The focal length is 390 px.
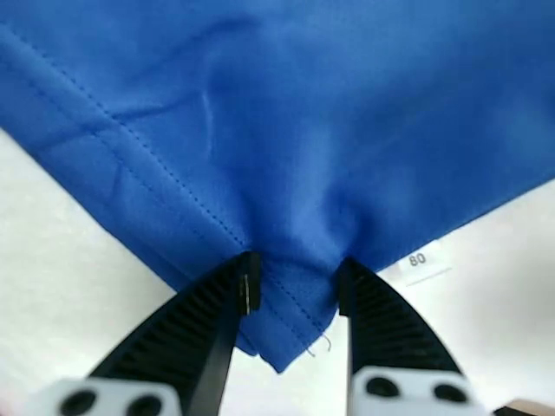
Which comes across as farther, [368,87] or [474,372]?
[474,372]

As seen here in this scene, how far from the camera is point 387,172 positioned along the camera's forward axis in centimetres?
11.8

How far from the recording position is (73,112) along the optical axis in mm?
109

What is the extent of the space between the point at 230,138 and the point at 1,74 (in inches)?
2.48

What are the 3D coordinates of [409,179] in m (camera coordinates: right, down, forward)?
(0.040, -0.008, 0.118)

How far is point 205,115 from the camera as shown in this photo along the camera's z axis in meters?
0.112

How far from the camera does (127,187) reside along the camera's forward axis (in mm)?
118

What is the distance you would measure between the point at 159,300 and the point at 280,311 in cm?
4.2

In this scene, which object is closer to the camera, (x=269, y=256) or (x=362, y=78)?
(x=362, y=78)

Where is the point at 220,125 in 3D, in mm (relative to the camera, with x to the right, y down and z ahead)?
(-16, -24, 113)

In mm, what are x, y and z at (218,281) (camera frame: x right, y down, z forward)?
(-16, 21, 111)

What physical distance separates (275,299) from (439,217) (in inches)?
2.33

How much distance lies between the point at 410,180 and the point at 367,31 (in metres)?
0.045

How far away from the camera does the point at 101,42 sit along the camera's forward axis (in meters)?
0.103

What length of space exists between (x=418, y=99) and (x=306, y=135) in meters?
0.032

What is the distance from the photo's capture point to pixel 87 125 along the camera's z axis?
111mm

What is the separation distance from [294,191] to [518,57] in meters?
0.068

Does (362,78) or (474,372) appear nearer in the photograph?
(362,78)

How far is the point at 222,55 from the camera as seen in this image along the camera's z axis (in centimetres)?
10.3

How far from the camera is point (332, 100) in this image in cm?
10.8

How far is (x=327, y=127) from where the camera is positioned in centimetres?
11.1
